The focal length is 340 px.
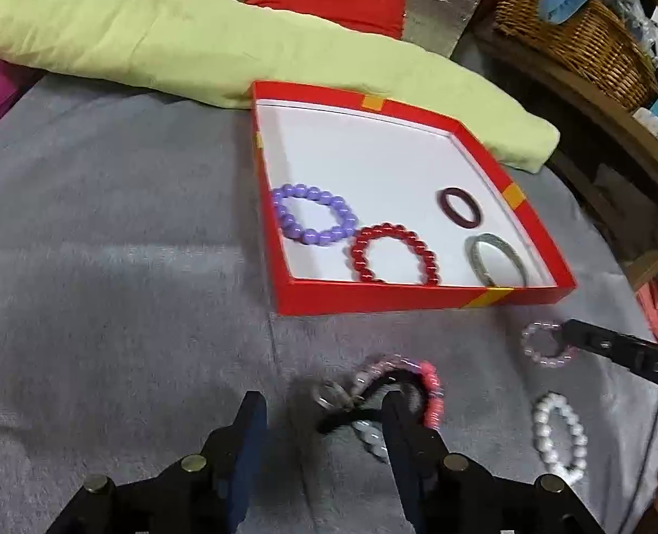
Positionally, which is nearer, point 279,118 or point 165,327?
point 165,327

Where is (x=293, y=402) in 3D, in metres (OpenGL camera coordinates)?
(-0.016, -0.061, -0.142)

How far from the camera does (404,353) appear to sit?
17.7 centimetres

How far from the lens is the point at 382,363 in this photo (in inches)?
6.53

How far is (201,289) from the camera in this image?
0.168m

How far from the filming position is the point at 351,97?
34.4 cm

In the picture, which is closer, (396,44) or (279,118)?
(279,118)

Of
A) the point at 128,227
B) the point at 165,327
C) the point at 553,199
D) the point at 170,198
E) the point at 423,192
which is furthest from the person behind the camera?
the point at 553,199

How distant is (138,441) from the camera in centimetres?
10.8

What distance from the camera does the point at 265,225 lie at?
205mm

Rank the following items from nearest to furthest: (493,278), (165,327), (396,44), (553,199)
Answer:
(165,327) → (493,278) → (396,44) → (553,199)

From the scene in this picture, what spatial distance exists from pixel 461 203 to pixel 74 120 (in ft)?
1.271

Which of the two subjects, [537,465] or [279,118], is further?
[279,118]

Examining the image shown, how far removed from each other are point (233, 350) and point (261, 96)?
277mm

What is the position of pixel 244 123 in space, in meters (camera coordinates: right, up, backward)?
(-0.081, 0.144, -0.303)

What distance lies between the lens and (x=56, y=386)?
0.108 meters

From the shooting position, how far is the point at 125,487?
0.061 metres

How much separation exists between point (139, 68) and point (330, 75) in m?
0.203

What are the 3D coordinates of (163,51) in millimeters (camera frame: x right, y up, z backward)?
(-154, 217, -245)

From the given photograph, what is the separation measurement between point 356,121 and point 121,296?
296 mm

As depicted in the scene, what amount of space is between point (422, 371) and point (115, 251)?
7.17 inches

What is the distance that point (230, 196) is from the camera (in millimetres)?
224

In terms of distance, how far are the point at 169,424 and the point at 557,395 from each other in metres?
0.241
